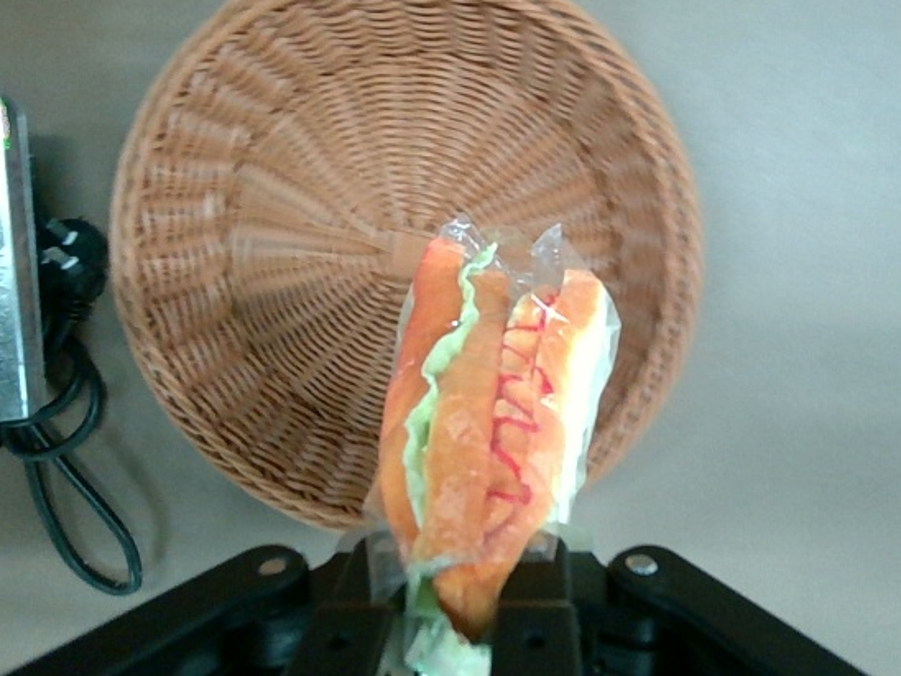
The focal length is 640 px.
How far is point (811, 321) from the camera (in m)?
0.373
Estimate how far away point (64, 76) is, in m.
0.354
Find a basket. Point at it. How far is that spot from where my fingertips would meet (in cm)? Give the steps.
Where the fingertips would meet: pixel (479, 494), depth ≈ 16.3 cm
Basket: pixel (370, 96), depth ≈ 34.0 cm
Ahead = object depth - fingertip depth = 34.0 - 16.3 = 17.7 cm
Right of the fingertips ≈ -7.2 cm
Down from the fingertips ≈ -15.6 cm
Distance = sqrt(ahead^2 + right^2 + down^2) = sqrt(17.7^2 + (-7.2)^2 + (-15.6)^2) = 24.7 cm
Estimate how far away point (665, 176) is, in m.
0.302
